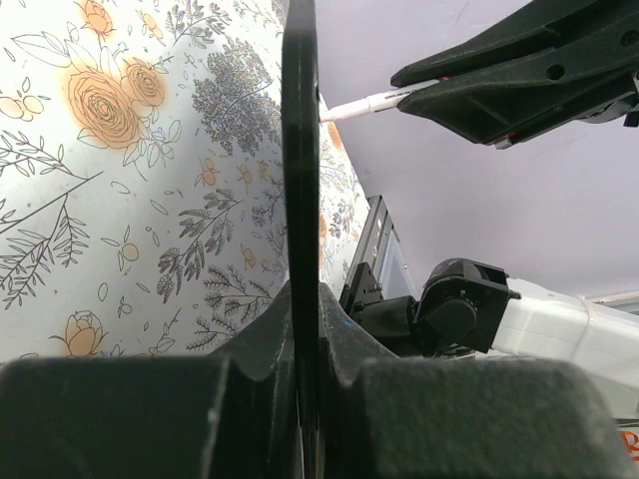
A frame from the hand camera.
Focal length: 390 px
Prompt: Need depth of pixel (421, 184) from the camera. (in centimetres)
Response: It's about 62.5 centimetres away.

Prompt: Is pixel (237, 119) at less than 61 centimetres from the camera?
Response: yes

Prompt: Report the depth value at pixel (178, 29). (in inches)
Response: It's about 10.9 inches away.

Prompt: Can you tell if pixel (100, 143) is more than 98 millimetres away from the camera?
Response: yes

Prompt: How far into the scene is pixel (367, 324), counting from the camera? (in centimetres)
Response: Close to 39.4 centimetres.

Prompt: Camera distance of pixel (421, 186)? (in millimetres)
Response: Somewhere near 626 millimetres.

